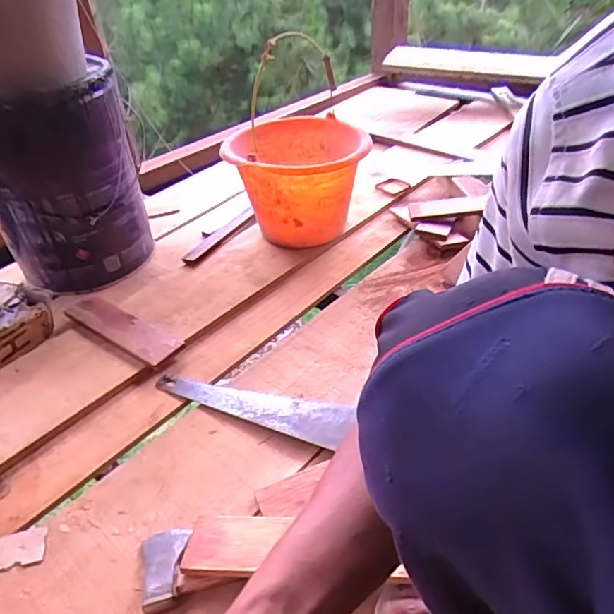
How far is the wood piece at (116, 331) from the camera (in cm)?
88.3
